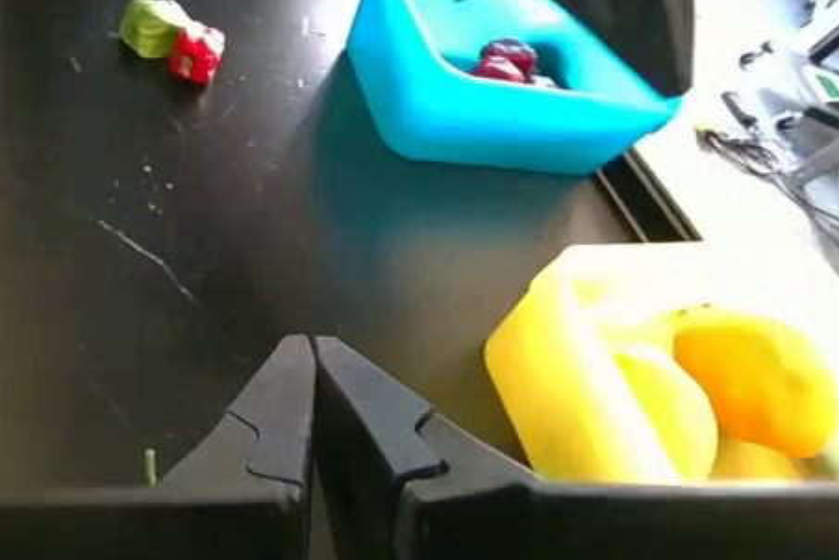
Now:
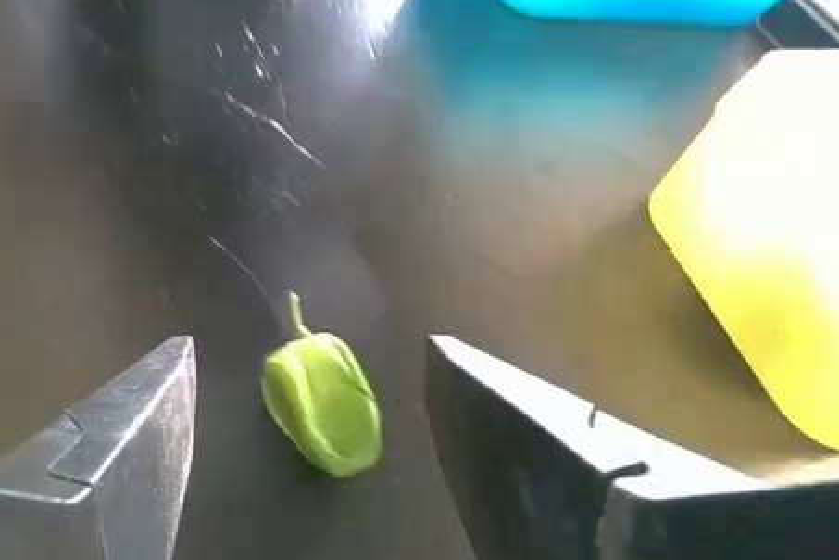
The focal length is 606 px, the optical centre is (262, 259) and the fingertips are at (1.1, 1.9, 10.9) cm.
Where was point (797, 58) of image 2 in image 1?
[593, 248]
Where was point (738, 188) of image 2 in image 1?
[544, 354]
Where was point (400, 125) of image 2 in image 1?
[278, 261]
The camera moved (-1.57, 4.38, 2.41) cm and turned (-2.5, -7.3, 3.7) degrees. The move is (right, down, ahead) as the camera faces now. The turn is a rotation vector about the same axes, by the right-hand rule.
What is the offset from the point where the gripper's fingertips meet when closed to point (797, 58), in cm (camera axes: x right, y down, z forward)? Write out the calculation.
Match in image 1: (593, 248)
Lens distortion: small
With the camera's turn undone = (593, 248) rotated by (2.5, 7.3, -3.7) degrees = (700, 194)
Parallax in y = 194 - 58 = 136 px
Pixels from centre = 194 - 259 = -65 px
Depth = (focal length * move down - pixels from centre * move ahead) / parallax = (606 * 4.38 - (-65) * 2.41) / 136 = (2654.28 - (-156.65)) / 136 = 2810.93 / 136 = 20.7 cm
Right of the camera: about 18.5 cm
Down from the camera: about -7.0 cm
Offset = (right, down, depth) - fingertips = (18.5, -7.0, 20.7) - (1.1, 1.9, 10.9) = (17.4, -8.9, 9.8) cm
Between the fingers? no
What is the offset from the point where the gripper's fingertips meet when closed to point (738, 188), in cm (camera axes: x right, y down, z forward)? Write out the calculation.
Match in image 1: (544, 354)
Lens distortion: small
With the camera's turn undone = (544, 354) rotated by (2.5, 7.3, -3.7) degrees = (648, 311)
Parallax in y = 311 - 188 = 123 px
Pixels from centre = 311 - 259 = 52 px
Depth = (focal length * move down - pixels from centre * move ahead) / parallax = (606 * 4.38 - 52 * 2.41) / 123 = (2654.28 - 125.32) / 123 = 2528.96 / 123 = 20.6 cm
Right of the camera: about 16.4 cm
Down from the camera: about -2.5 cm
Offset = (right, down, depth) - fingertips = (16.4, -2.5, 20.6) - (1.1, 1.9, 10.9) = (15.3, -4.4, 9.7) cm
Between the fingers? no
